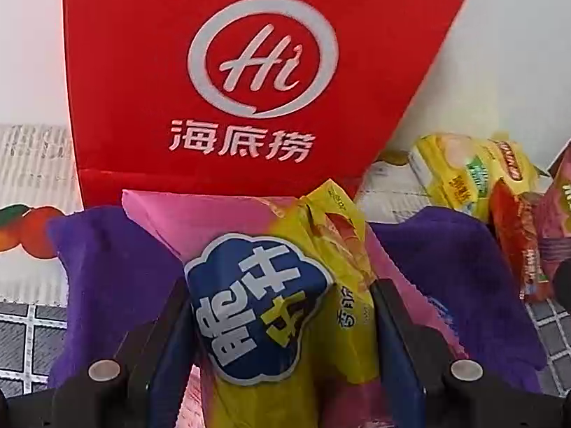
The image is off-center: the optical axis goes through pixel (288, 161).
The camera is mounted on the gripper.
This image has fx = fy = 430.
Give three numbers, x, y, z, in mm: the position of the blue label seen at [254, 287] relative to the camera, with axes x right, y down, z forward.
(-7, 25, 97)
